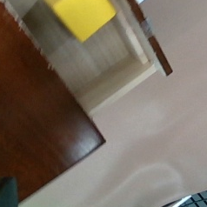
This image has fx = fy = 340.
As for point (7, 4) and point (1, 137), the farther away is point (1, 137).
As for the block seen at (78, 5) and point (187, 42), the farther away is point (187, 42).
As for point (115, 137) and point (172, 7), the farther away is point (115, 137).
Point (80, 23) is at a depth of 34.1 cm.
